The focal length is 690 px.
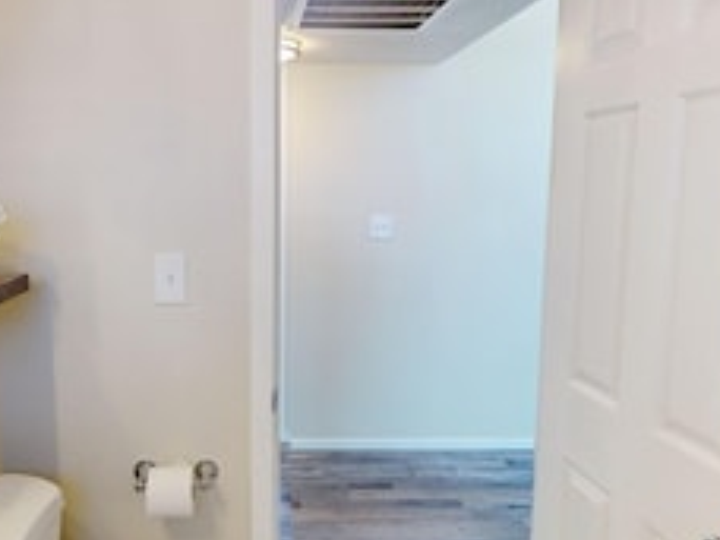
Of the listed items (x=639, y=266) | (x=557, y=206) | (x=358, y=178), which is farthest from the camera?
(x=358, y=178)

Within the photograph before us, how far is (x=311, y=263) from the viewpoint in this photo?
3.49 m

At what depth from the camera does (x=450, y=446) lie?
147 inches

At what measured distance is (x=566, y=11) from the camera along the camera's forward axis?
154 cm

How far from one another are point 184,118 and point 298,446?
2.47m

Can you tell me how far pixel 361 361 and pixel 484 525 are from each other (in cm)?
101

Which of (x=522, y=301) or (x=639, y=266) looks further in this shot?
(x=522, y=301)

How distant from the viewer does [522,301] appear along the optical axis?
3701 mm

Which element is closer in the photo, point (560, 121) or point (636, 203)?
point (636, 203)

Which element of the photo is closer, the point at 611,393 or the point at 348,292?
the point at 611,393

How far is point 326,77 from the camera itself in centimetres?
334

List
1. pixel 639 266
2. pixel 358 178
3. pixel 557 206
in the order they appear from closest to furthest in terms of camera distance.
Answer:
1. pixel 639 266
2. pixel 557 206
3. pixel 358 178

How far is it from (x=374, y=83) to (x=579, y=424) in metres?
2.27

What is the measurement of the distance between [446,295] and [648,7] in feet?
8.02

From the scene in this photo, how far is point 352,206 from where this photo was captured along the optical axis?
3478 millimetres

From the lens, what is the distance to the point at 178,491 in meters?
1.55

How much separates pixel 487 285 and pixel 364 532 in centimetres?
142

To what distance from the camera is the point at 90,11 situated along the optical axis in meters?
1.43

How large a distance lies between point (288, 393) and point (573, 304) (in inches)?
90.6

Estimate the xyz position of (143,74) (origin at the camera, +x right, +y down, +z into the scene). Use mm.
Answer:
(-498, -440, 1476)

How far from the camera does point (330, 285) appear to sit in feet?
11.6

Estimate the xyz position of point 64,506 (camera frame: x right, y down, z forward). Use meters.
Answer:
(-0.73, 0.58, 1.58)

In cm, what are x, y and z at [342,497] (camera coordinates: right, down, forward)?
(-12, 103, 315)
